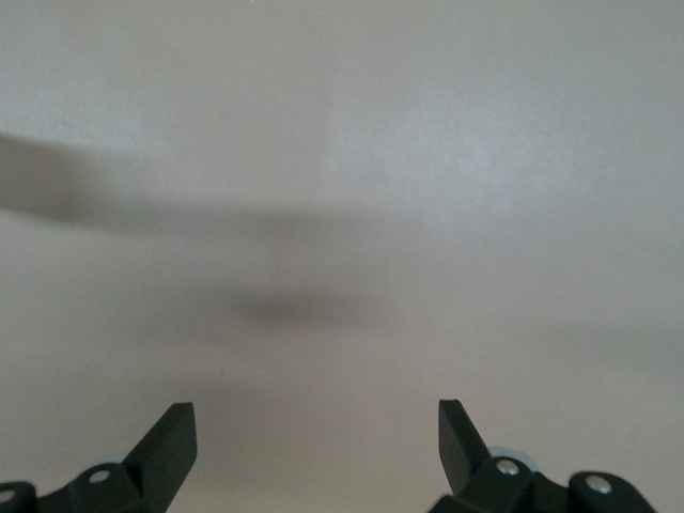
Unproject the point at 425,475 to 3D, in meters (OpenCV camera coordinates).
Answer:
(0.085, 0.227, 0.431)

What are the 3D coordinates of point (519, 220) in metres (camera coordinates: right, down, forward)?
(0.161, -0.034, 0.378)

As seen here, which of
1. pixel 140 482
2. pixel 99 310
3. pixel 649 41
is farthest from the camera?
pixel 99 310

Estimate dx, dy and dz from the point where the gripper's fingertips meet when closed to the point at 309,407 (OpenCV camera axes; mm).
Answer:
(-26, 95, 264)

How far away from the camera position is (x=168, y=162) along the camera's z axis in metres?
0.394

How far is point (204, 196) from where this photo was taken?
0.397 meters

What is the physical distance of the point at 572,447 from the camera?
412 mm

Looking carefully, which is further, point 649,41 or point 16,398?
point 16,398

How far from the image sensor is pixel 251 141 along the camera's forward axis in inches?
15.13

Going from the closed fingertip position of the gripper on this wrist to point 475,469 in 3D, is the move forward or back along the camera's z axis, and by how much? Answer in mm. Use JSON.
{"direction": "back", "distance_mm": 52}

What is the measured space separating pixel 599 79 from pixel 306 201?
276mm

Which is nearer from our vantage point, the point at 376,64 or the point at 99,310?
the point at 376,64

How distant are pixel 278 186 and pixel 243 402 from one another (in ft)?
0.746

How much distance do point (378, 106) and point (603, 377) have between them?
33.6 centimetres

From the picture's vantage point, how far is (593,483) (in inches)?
3.75

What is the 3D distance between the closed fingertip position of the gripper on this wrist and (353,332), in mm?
247

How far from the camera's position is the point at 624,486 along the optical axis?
0.310 ft

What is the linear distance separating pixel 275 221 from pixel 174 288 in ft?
0.411

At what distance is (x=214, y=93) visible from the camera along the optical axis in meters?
0.379

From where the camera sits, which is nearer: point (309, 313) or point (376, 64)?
point (376, 64)

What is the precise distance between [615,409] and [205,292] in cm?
42.1

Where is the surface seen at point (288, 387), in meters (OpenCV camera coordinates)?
(-0.058, 0.133, 0.426)

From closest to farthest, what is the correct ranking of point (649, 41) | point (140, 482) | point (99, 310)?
point (140, 482) → point (649, 41) → point (99, 310)

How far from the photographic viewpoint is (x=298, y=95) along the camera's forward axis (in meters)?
0.374

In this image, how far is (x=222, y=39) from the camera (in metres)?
0.370

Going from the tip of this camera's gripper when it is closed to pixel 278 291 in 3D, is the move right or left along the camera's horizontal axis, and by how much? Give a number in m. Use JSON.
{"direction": "left", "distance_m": 0.054}

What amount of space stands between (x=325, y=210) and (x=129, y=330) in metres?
0.242
